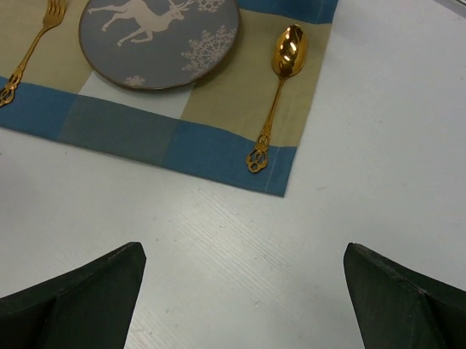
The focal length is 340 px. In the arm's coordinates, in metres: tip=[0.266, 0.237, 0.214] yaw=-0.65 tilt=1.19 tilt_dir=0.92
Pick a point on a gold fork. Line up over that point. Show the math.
Gold fork: pixel (5, 92)
Spot straight below the gripper: (247, 288)
Error right in the image ≈ -0.310 m
Error up in the image ≈ 0.244 m
Image right, in the arm's axes = (cos(yaw), sin(yaw)) = (cos(-0.65), sin(-0.65)) = (0.796, -0.605)
Image up, in the arm's axes = (-sin(yaw), cos(yaw)) = (0.605, 0.796)
Move = error right * image right + error up * image up = -0.310 * (0.796, -0.605) + 0.244 * (0.605, 0.796) = (-0.099, 0.382) m
Goal = tip + move = (0.266, 0.237) + (-0.099, 0.382) = (0.167, 0.619) m
Length of the move = sqrt((-0.099)^2 + 0.382^2) = 0.395 m
Already lined up (within 0.02 m)? 0.395 >= 0.02, so no
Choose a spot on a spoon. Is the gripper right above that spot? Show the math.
Spoon: pixel (291, 47)
Spot straight below the gripper: (247, 288)
Error right in the image ≈ 0.057 m
Error up in the image ≈ 0.288 m
Image right, in the arm's axes = (cos(yaw), sin(yaw)) = (cos(-0.65), sin(-0.65)) = (0.796, -0.605)
Image up, in the arm's axes = (-sin(yaw), cos(yaw)) = (0.605, 0.796)
Move = error right * image right + error up * image up = 0.057 * (0.796, -0.605) + 0.288 * (0.605, 0.796) = (0.220, 0.195) m
Goal = tip + move = (0.266, 0.237) + (0.220, 0.195) = (0.486, 0.432) m
Length of the move = sqrt(0.220^2 + 0.195^2) = 0.294 m
Lined up (within 0.02 m)? 0.294 >= 0.02, so no
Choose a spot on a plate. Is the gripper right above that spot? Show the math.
Plate: pixel (144, 44)
Spot straight below the gripper: (247, 288)
Error right in the image ≈ -0.135 m
Error up in the image ≈ 0.315 m
Image right, in the arm's axes = (cos(yaw), sin(yaw)) = (cos(-0.65), sin(-0.65)) = (0.796, -0.605)
Image up, in the arm's axes = (-sin(yaw), cos(yaw)) = (0.605, 0.796)
Move = error right * image right + error up * image up = -0.135 * (0.796, -0.605) + 0.315 * (0.605, 0.796) = (0.083, 0.332) m
Goal = tip + move = (0.266, 0.237) + (0.083, 0.332) = (0.349, 0.569) m
Length of the move = sqrt(0.083^2 + 0.332^2) = 0.342 m
Lined up (within 0.02 m)? 0.342 >= 0.02, so no
